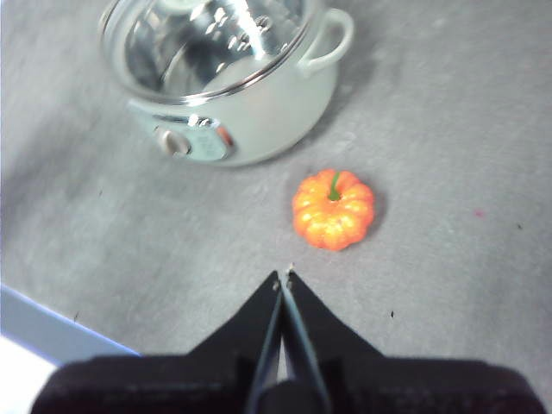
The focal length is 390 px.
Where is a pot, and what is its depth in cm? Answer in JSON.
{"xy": [236, 92], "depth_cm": 35.4}
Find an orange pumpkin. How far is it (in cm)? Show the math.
Pixel: (332, 202)
Opposite edges: (293, 210), (373, 210)
Span in the image = 373 − 293 = 80 px
Real span ≈ 7.8 cm
Distance from the camera = focal length × real span / span in the image = 390 × 7.8 / 80 = 38.0 cm
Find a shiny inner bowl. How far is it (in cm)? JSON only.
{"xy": [167, 47], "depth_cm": 49.9}
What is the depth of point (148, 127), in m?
0.411
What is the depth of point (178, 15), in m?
0.490
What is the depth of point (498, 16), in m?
0.487
